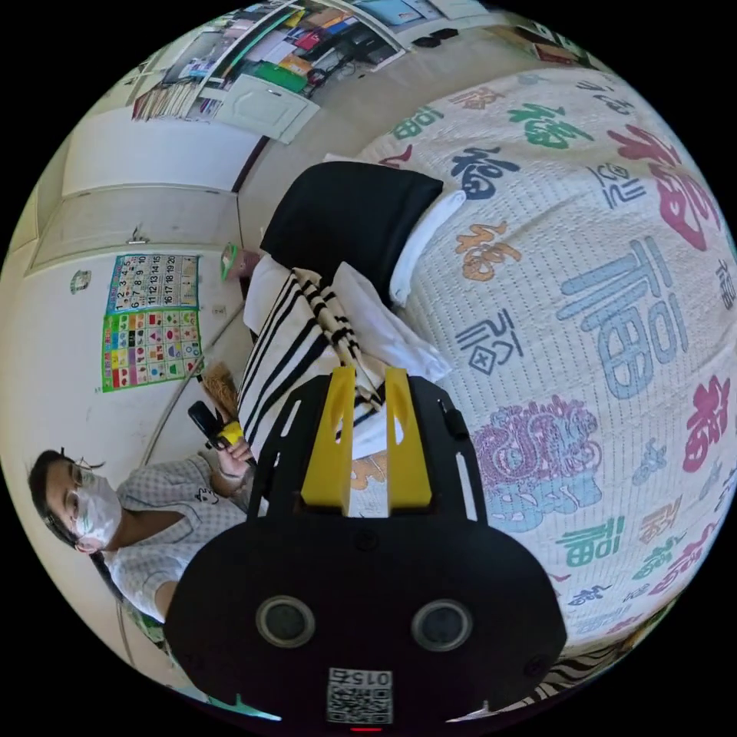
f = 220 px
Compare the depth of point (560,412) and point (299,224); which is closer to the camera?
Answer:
Point (560,412)
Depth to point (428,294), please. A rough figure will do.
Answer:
25 centimetres
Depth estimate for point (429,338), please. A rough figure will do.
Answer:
27 centimetres
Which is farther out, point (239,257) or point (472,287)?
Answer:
Point (239,257)
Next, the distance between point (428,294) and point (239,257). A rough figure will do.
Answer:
161 centimetres
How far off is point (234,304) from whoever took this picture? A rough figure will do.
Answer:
141 centimetres
